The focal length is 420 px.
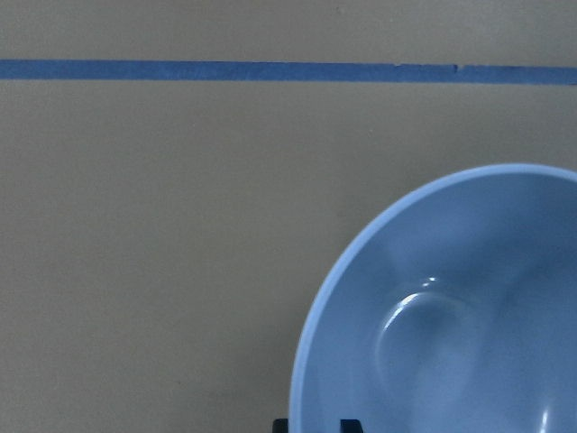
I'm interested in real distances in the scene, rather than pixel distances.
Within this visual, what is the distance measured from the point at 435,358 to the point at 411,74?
0.14m

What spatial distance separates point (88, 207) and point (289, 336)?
0.365ft

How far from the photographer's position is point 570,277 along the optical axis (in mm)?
175

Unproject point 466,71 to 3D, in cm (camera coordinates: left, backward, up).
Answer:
(-9.1, -21.3, 7.5)

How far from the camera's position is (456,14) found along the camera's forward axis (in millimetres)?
215

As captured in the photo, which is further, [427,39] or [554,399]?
[427,39]

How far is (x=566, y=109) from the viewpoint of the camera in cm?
21.5

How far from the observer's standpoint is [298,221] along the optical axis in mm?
201

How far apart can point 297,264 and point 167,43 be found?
12.4 cm

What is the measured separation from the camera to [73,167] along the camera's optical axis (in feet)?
0.64

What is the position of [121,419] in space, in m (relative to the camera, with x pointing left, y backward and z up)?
(0.075, -0.188, -0.091)

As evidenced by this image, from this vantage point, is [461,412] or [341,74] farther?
[341,74]

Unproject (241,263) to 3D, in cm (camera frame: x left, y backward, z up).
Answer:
(2.2, -19.7, -2.1)

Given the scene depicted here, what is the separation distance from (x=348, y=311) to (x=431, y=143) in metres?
0.09

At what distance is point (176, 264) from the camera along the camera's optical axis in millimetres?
195

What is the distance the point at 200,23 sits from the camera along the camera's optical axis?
0.673 ft

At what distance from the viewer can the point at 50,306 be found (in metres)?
0.19

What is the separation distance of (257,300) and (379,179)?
0.08 m

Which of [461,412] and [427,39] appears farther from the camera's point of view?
[427,39]

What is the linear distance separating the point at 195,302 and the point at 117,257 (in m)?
0.04

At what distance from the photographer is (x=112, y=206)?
0.641ft
